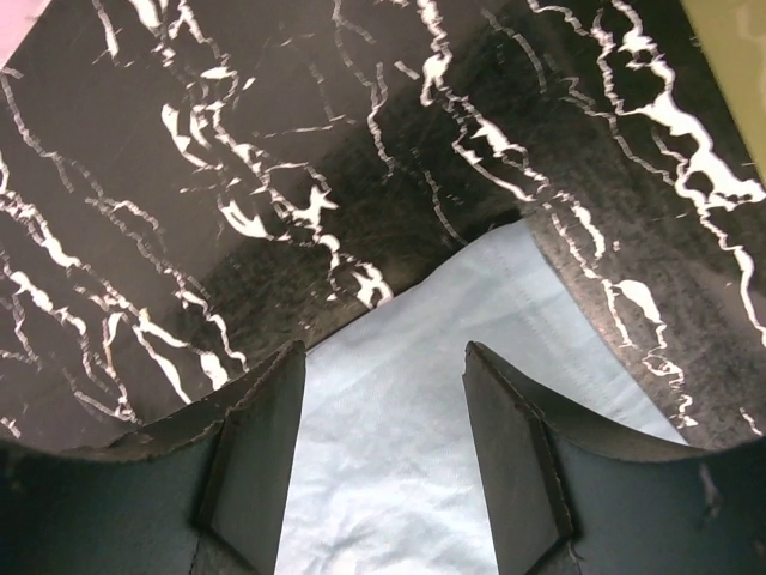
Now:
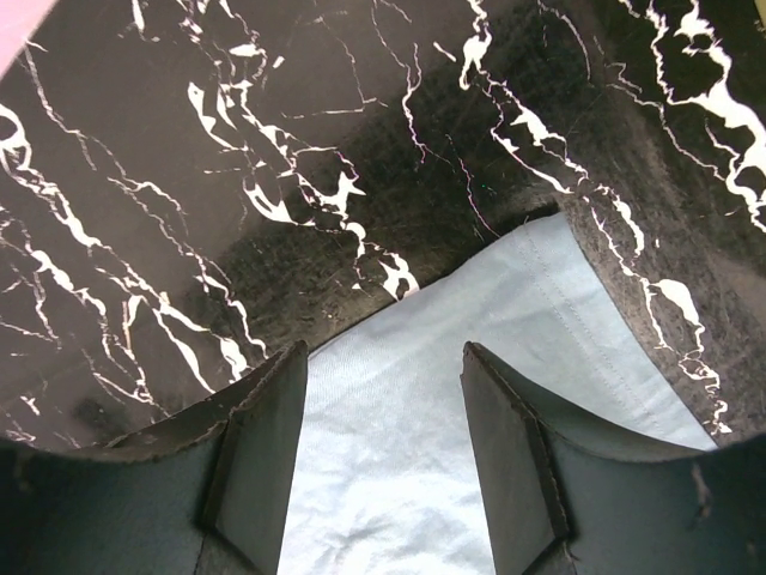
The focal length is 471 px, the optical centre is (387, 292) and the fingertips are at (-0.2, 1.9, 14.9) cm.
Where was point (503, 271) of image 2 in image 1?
[471, 277]
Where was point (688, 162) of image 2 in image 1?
[639, 168]
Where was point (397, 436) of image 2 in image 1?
[377, 443]
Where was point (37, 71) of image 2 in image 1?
[13, 97]
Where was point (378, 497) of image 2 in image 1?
[361, 504]
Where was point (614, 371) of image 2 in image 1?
[582, 371]
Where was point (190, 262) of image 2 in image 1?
[168, 280]
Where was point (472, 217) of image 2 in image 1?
[439, 227]
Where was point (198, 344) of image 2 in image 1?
[178, 359]
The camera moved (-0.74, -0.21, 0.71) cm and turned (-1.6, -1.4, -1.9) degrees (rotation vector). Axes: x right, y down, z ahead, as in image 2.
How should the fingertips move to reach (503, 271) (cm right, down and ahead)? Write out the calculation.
In image 1: (471, 277)
Lens distortion: small
With the camera's turn undone = (471, 277) rotated by (1.6, 1.4, 1.9) degrees = (484, 267)
Shift in x = 484 - 503 = -19 px
Pixels from centre = 484 - 387 = 97 px
Depth = (focal length * move right - pixels from centre * move ahead) / shift = (471 * (-0.74) - 97 * 0.71) / (-19) = (-348.54 - 68.87) / (-19) = -417.41 / (-19) = 22.0 cm
Right of the camera = (x - centre x) * depth / focal length = (503 - 387) * 22.0 / 471 = 5.4 cm
Down from the camera = (y - centre y) * depth / focal length = (271 - 292) * 22.0 / 471 = -1.0 cm
From the fingertips = (right, down, depth) - fingertips = (5.4, -1.0, 22.0) - (-0.2, 1.9, 14.9) = (5.6, -2.9, 7.1) cm
Between the fingers? no
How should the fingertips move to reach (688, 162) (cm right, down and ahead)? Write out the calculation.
In image 1: (639, 168)
Lens distortion: small
With the camera's turn undone = (639, 168) rotated by (1.6, 1.4, 1.9) degrees = (660, 161)
Shift in x = 660 - 688 = -28 px
Pixels from centre = 660 - 387 = 273 px
Depth = (focal length * move right - pixels from centre * move ahead) / shift = (471 * (-0.74) - 273 * 0.71) / (-28) = (-348.54 - 193.83) / (-28) = -542.37 / (-28) = 19.4 cm
Right of the camera: about 12.6 cm
Down from the camera: about -5.4 cm
From the fingertips = (right, down, depth) - fingertips = (12.6, -5.4, 19.4) - (-0.2, 1.9, 14.9) = (12.8, -7.3, 4.5) cm
Between the fingers? no
